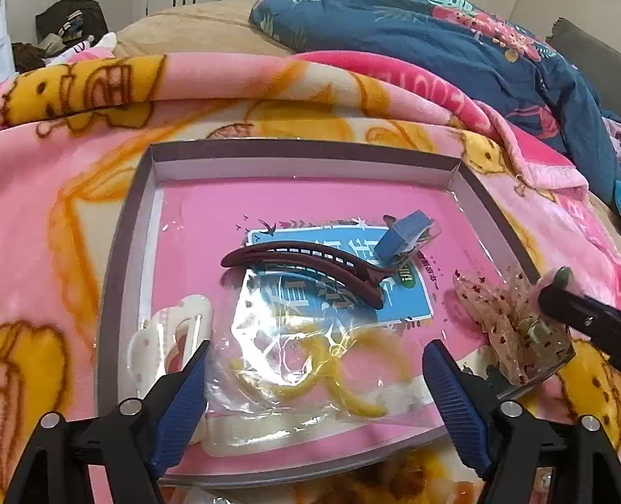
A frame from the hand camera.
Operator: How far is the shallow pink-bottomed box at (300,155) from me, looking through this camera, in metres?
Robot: Looks like 0.257 m.
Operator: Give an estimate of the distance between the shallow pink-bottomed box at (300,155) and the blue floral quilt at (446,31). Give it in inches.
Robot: Estimated: 15.8 in.
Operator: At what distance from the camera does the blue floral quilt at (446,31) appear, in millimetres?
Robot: The camera is 391 mm from the blue floral quilt at (446,31).
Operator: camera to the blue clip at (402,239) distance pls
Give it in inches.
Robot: Somewhere near 8.0 in.
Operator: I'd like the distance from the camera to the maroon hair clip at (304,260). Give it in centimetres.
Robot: Its depth is about 19.1 cm.
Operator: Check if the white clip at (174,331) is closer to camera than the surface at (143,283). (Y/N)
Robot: Y
